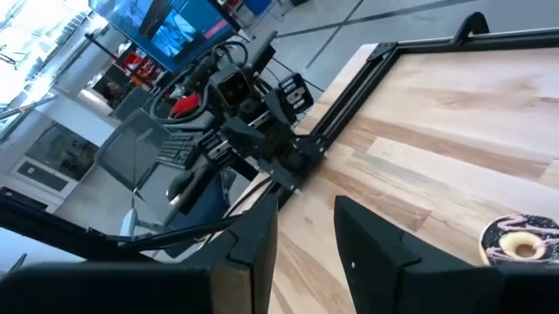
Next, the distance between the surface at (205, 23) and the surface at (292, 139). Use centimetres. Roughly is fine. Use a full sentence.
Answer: The distance of the surface at (205, 23) from the surface at (292, 139) is about 50 centimetres.
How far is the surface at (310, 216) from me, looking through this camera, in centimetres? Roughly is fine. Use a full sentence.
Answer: Seen from the camera, the surface at (310, 216) lies at a depth of 58 centimetres.
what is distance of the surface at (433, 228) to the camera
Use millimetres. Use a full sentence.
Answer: In this image, the depth of the surface at (433, 228) is roughly 402 millimetres.
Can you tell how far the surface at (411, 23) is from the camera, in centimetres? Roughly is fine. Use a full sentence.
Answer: The estimated depth of the surface at (411, 23) from the camera is 249 centimetres.
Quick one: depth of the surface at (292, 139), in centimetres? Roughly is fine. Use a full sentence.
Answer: From the lens, the surface at (292, 139) is about 64 centimetres away.
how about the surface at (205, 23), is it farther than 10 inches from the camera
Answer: Yes.
